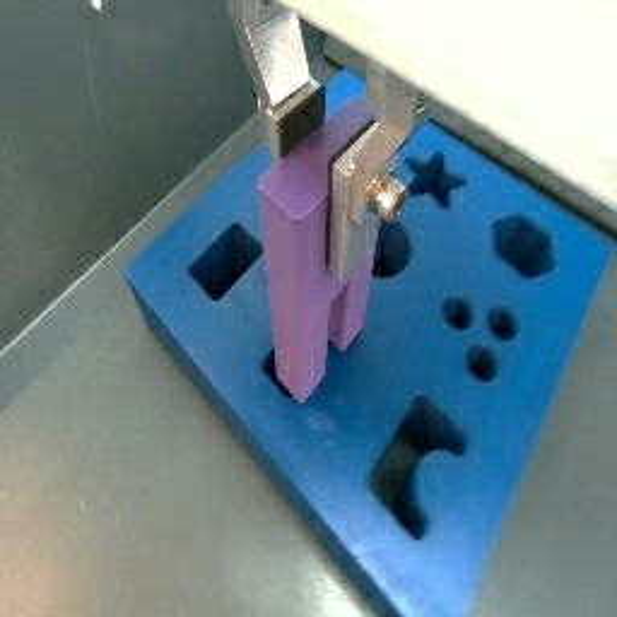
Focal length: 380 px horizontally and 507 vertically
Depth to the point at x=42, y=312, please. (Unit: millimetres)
It's 275 millimetres away.

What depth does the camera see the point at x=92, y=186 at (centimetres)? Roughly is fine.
I'd say 28 centimetres.

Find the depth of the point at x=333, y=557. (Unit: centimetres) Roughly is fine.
Approximately 21 centimetres.

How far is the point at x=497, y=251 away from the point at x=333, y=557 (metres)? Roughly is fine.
Approximately 0.20 metres.

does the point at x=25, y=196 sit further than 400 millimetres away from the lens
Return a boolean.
false

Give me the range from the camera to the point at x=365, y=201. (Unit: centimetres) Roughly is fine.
Somewhere near 11 centimetres.

